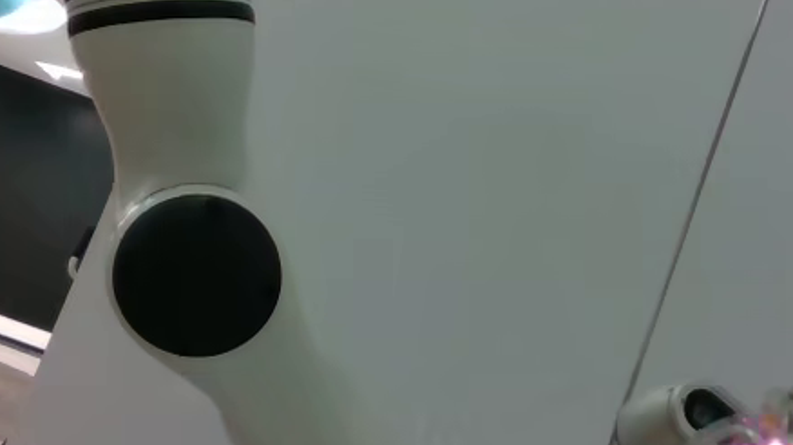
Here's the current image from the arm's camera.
- Is the breadth of the black round cap smaller than 0.96 in?
- No
- Tell me the distance from the camera to the black round cap. Tell me briefly.
- Maybe 15.0 in.
